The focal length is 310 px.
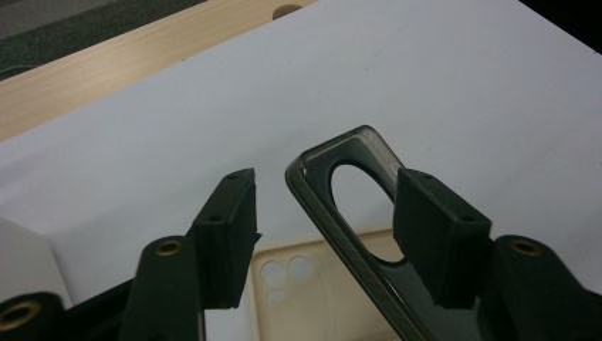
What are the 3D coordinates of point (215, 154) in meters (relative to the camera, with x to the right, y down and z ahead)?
(-0.076, -0.015, 0.274)

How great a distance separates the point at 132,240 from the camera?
9.31 inches

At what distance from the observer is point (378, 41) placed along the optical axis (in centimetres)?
35.0

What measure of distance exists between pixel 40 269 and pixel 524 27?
0.528 m

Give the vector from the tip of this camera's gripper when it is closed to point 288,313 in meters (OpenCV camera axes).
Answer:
(-0.018, 0.094, 0.106)

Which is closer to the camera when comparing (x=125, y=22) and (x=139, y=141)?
(x=139, y=141)

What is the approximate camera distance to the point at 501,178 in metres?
0.282

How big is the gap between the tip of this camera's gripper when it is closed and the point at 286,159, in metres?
0.165

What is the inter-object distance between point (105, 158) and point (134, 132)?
32mm

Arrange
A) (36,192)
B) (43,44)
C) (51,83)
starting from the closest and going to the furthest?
(36,192)
(51,83)
(43,44)

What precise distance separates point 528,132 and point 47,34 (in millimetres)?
1630

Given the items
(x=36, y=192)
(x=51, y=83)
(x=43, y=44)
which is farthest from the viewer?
(x=43, y=44)

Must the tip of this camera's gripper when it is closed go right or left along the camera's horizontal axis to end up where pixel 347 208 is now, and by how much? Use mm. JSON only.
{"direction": "right", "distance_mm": 29}

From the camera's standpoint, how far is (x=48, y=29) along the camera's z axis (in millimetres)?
1241

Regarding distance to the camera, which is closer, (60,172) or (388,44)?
(60,172)

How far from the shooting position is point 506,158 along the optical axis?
29.1 cm

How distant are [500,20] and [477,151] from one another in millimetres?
202

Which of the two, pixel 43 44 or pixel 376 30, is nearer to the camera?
pixel 376 30

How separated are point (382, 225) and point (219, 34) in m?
0.290

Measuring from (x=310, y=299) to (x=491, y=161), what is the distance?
0.212 meters

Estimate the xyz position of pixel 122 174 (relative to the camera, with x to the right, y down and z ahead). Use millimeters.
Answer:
(-151, 2, 260)

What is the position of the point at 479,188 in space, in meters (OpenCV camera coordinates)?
(0.160, 0.015, 0.276)

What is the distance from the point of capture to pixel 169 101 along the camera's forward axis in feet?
0.972

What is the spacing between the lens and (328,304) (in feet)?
0.735

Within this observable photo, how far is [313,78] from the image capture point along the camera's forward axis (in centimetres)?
32.0

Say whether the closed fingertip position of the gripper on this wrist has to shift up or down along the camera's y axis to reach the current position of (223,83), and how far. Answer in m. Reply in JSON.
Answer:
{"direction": "up", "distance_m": 0.096}

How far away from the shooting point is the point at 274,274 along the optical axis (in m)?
0.231
